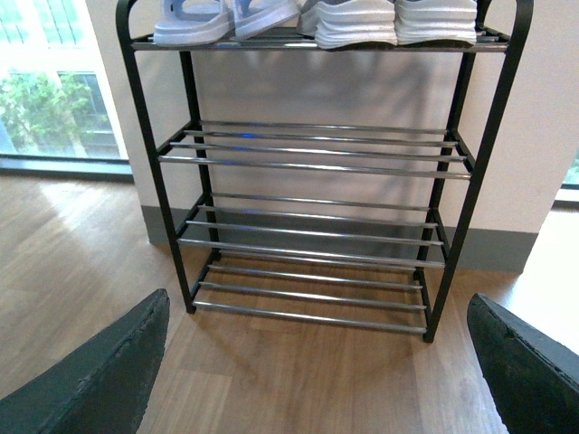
to reach the white-soled shoe at (422, 20) do the jaws go right? (yes/no) yes
With 20 centimetres more along my pointing direction, would I still be short of the white-soled shoe at (422, 20)? (yes/no) yes
How much should the hand move up or down, in its own frame, to line up with the white-soled shoe at (422, 20) (centimeters)? up 6.4
